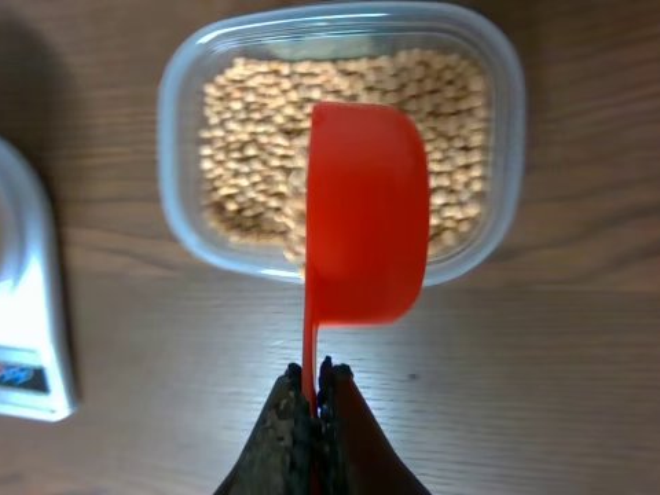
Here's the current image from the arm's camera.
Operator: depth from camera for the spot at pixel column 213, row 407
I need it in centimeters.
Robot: 31.4
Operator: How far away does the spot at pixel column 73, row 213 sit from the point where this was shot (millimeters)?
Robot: 310
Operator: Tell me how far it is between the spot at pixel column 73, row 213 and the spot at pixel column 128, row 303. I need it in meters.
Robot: 0.076
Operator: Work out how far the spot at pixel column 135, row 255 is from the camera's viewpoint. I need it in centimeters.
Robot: 30.6
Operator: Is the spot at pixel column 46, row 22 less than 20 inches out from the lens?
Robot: yep
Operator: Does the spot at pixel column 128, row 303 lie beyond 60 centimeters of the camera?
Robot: nope
